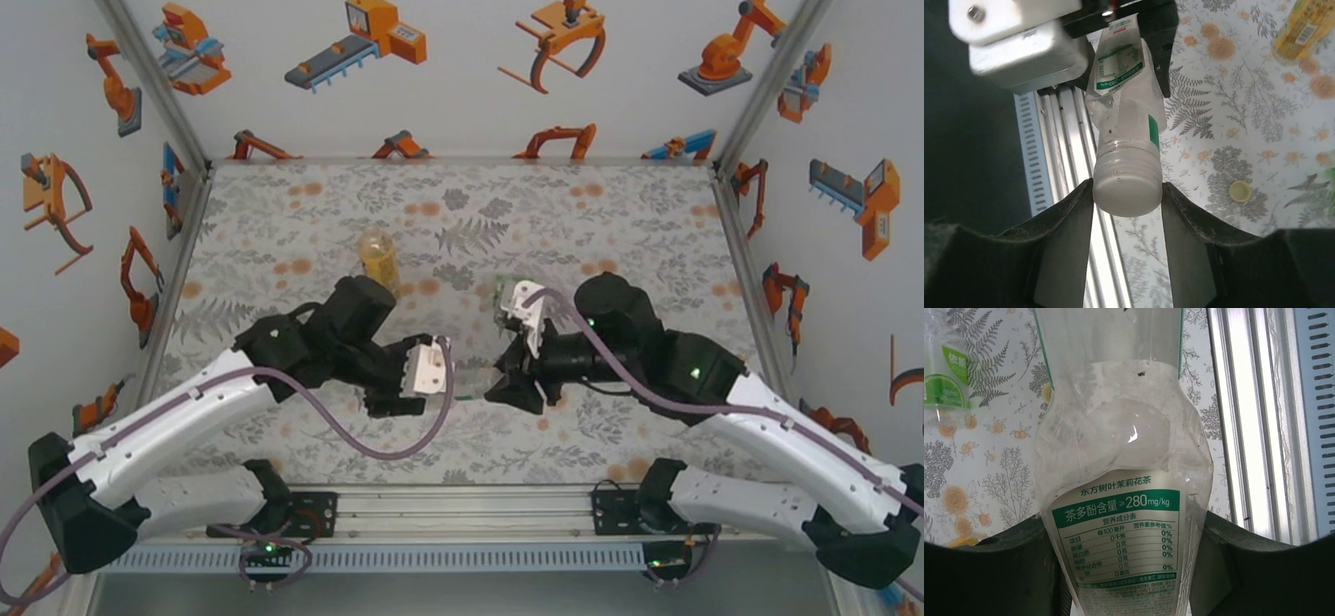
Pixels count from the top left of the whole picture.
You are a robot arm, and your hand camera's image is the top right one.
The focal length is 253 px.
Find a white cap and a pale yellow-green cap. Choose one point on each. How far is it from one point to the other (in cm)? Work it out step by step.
White cap: pixel (1124, 186), depth ≈ 13.1 cm
Pale yellow-green cap: pixel (1239, 191), depth ≈ 38.1 cm
Difference across the image ≈ 17.3 cm
Depth difference = 38.1 - 13.1 = 25.0 cm
Total distance = √(difference across the image² + depth difference²) = √(17.3² + 25.0²) = 30.4 cm
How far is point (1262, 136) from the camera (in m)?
0.40
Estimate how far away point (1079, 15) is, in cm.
8.7
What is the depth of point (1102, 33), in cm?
24.3
